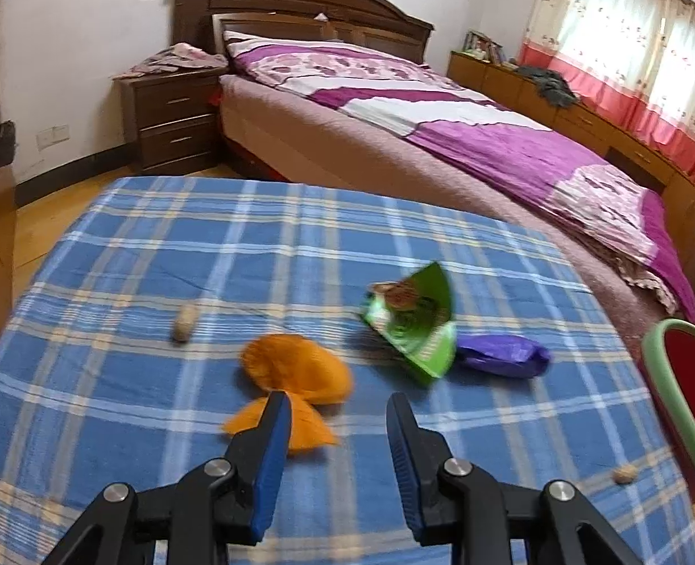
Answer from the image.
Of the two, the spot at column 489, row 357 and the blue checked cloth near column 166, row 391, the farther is the spot at column 489, row 357.
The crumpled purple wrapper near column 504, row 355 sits 0.215 metres from the camera.
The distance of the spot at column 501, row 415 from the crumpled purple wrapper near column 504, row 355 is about 0.040 metres.
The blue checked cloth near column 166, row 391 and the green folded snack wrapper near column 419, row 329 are 0.160 metres apart.
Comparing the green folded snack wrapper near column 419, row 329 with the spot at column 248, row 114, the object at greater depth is the spot at column 248, row 114.
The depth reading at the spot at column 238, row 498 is 0.066 metres.
